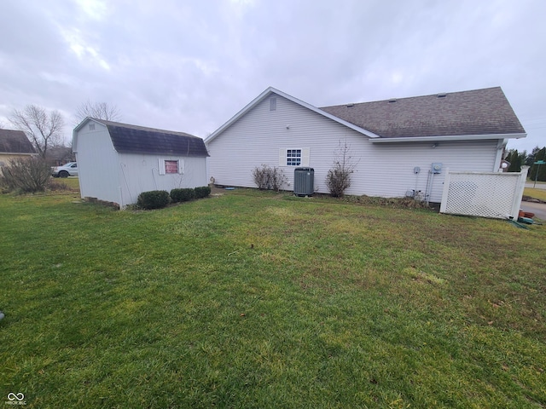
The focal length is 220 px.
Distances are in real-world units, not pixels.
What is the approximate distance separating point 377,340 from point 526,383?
1048mm

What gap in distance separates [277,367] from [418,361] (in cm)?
120

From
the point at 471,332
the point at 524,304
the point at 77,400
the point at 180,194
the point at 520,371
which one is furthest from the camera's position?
the point at 180,194

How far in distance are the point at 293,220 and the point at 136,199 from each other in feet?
20.2

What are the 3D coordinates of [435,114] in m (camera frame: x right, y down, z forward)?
(7.41, -4.10, 9.92)

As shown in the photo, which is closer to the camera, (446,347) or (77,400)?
(77,400)

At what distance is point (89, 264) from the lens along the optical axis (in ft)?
11.7

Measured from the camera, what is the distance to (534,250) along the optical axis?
4.50 m

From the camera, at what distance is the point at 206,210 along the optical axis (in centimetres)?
761

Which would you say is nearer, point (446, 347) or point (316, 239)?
point (446, 347)

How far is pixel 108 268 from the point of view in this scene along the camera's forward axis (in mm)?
3422

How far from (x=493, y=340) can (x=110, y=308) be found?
3.98 metres

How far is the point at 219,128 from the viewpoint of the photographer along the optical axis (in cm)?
1366

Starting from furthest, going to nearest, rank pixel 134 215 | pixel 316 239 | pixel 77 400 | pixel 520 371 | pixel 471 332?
pixel 134 215 → pixel 316 239 → pixel 471 332 → pixel 520 371 → pixel 77 400

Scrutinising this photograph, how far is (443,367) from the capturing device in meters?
1.79

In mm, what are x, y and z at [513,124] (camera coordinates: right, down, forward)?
(8664, -2878, 7855)

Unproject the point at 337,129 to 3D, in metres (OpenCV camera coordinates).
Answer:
(3.23, -3.78, 10.91)

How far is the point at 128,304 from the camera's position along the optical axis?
2.53 m

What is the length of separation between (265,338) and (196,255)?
90.5 inches

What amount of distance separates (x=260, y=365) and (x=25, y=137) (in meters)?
38.6

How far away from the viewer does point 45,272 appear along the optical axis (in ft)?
10.8

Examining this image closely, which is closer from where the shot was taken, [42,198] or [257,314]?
[257,314]

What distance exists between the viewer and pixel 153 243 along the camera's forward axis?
449 centimetres
